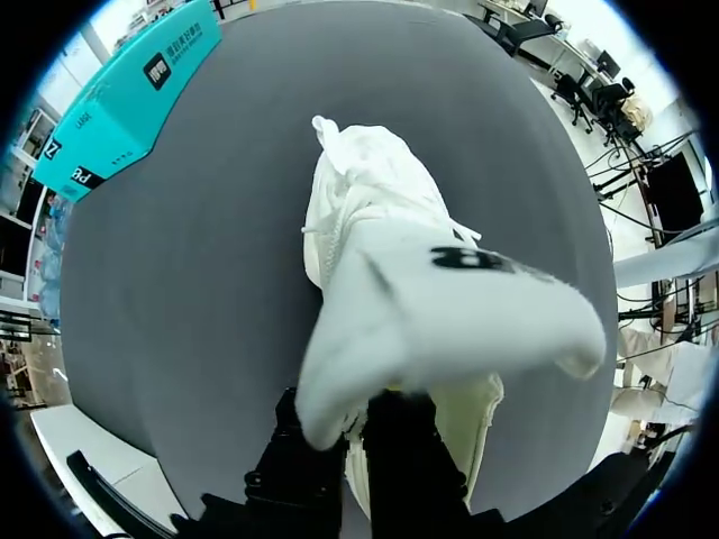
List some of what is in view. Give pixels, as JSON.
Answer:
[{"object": "shoe tongue", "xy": [451, 298]}]

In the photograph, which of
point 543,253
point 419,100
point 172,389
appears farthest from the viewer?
point 419,100

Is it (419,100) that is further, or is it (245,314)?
(419,100)

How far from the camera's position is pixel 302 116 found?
0.211 meters

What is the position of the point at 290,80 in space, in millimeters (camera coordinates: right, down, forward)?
(-87, -256, 223)

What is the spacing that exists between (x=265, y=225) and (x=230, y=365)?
124 millimetres

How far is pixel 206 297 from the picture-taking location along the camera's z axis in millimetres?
178

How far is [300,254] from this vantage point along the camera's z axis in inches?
7.38

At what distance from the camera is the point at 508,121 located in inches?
8.97

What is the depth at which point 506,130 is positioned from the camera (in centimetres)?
22.4

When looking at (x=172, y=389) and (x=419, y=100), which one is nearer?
(x=172, y=389)

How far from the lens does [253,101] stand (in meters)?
0.215

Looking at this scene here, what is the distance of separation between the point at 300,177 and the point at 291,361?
0.517ft

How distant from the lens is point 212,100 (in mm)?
217

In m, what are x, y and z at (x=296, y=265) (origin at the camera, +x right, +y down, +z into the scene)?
(-0.049, -0.008, 0.186)

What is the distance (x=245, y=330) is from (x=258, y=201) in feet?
0.371

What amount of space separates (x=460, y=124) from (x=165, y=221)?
0.348m

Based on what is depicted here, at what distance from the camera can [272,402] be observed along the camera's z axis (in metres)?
0.167
